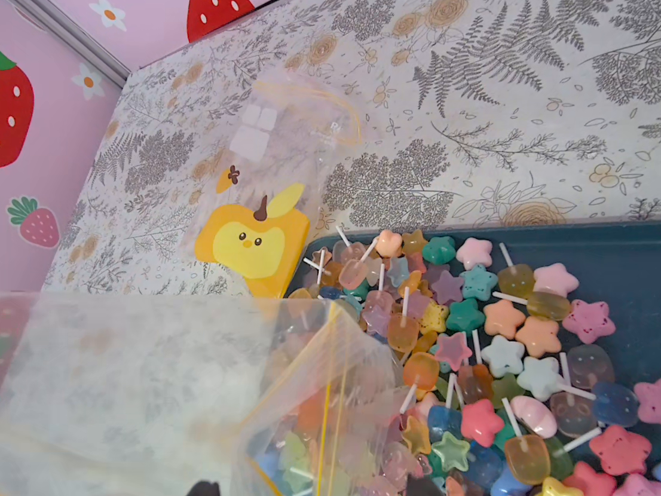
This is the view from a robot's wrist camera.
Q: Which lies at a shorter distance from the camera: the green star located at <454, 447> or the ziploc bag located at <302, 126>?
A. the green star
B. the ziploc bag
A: A
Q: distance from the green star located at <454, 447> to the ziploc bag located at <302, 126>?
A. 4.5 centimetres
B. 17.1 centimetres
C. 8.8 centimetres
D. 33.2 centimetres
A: D
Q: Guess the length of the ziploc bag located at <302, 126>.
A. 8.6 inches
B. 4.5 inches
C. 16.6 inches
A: A
